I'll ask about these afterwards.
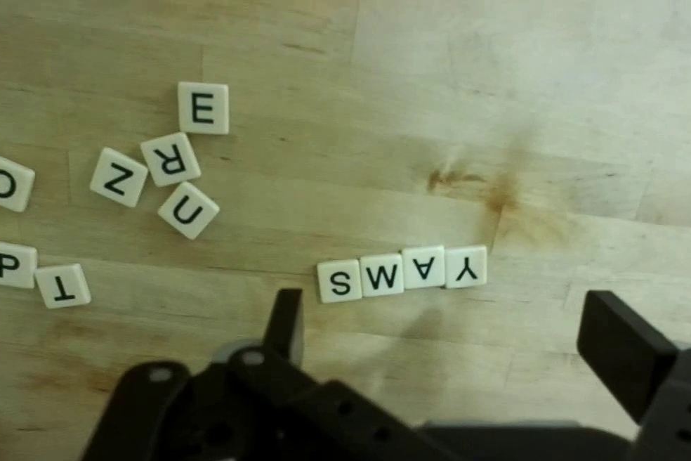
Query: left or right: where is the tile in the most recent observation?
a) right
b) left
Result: b
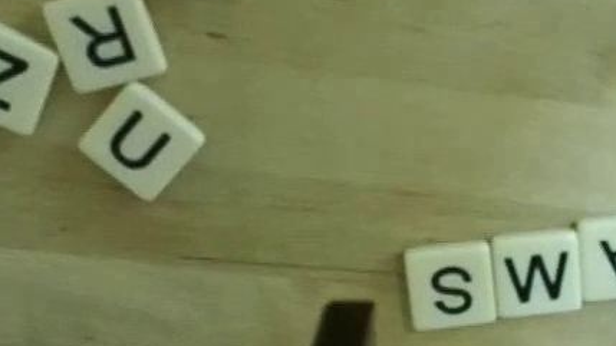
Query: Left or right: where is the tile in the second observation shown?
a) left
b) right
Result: a
